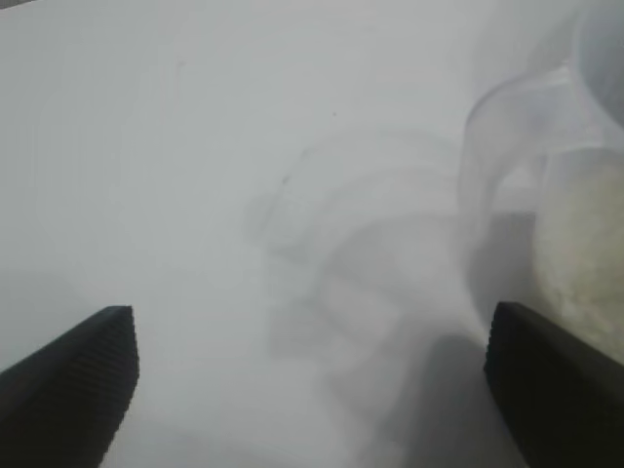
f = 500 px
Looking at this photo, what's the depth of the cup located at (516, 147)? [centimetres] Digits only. 18.4
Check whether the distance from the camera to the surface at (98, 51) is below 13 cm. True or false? false
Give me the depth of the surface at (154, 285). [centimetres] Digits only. 17.1
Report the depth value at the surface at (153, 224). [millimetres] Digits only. 189
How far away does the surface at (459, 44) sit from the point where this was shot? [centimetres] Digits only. 23.0
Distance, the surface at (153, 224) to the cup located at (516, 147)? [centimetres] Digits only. 13.7
